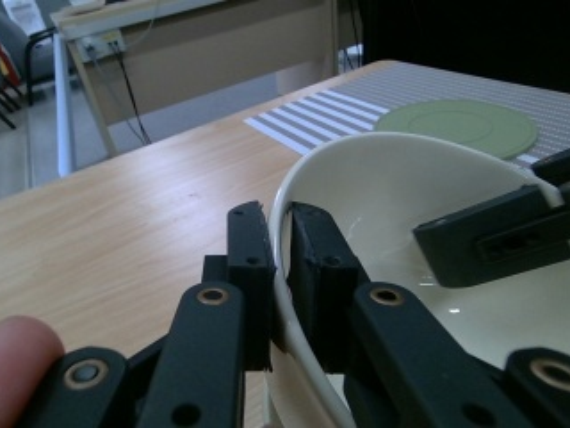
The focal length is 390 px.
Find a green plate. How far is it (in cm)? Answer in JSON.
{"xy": [481, 125], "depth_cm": 42.2}
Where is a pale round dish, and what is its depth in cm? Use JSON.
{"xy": [390, 181], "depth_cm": 14.3}
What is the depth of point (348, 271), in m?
0.071
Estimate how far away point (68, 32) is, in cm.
135.2
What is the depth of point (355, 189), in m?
0.140
